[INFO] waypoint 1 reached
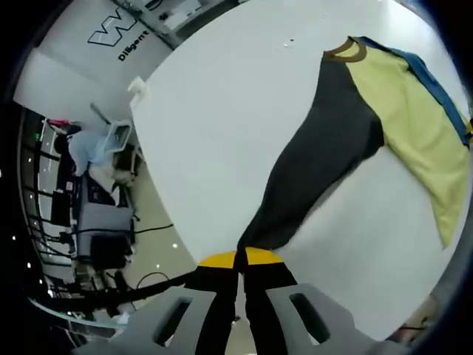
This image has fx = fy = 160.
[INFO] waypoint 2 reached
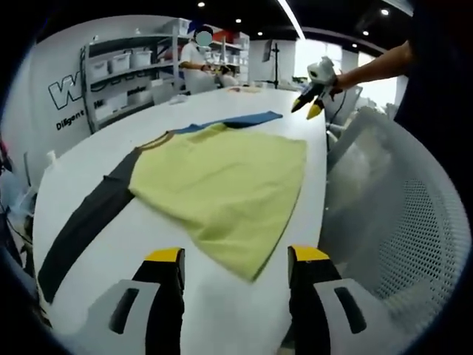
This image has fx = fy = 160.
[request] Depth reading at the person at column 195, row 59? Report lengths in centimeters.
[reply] about 130.9 cm
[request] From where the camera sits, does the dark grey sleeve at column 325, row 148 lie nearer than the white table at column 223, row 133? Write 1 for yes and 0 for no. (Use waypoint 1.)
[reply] 1
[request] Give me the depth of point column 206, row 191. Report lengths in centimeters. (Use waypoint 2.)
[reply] about 24.3 cm
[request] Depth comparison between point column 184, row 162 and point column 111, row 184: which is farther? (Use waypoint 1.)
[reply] point column 111, row 184
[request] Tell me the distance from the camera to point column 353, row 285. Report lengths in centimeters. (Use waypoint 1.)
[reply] about 12.9 cm
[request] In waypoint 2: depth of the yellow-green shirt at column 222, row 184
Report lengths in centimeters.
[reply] about 25.7 cm
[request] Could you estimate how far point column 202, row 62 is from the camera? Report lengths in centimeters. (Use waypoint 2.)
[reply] about 138.2 cm
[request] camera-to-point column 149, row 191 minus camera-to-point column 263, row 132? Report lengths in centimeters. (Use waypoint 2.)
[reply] about -22.7 cm
